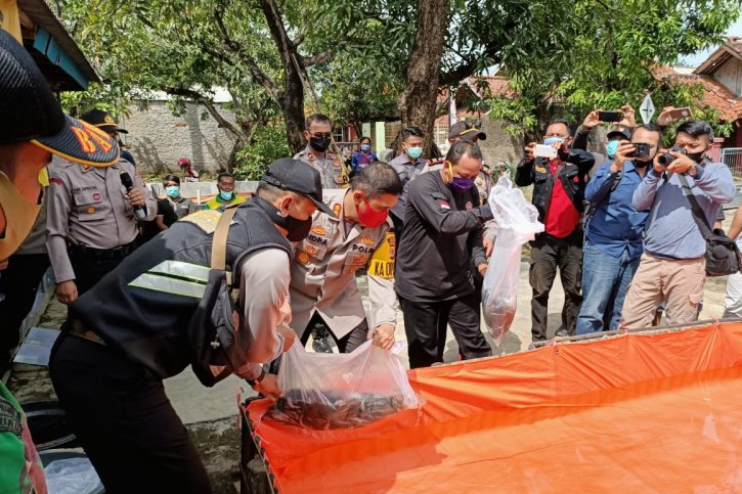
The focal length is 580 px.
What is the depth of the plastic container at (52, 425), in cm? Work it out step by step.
Edge pixels: (41, 400), (58, 448)
Real size ≈ 26.4 cm
Size in the image = √((58 − 41)² + (448 − 400)²) = 51 px
Distance from the camera = focal length × real size ÷ size in the image = 580 × 26.4 ÷ 51 = 300.2 cm
